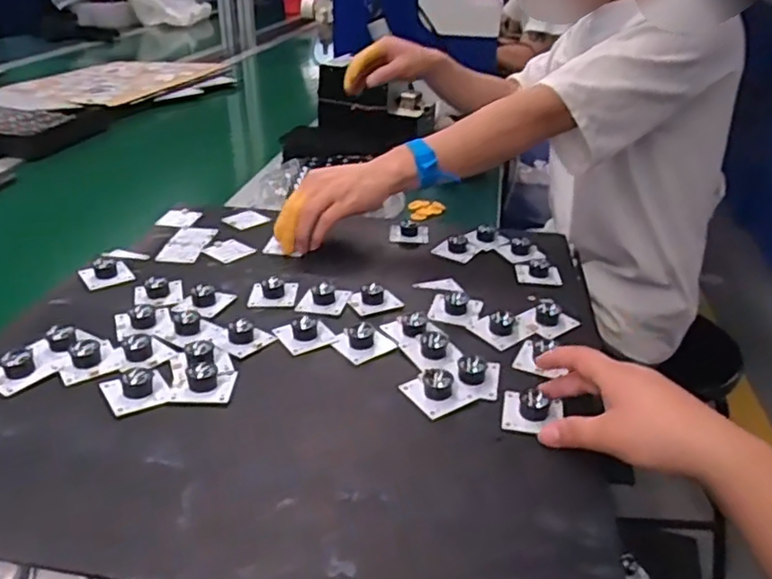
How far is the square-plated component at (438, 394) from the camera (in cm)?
48.8
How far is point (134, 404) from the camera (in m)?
0.467
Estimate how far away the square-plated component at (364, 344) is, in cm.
54.4
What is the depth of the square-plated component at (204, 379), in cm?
48.2
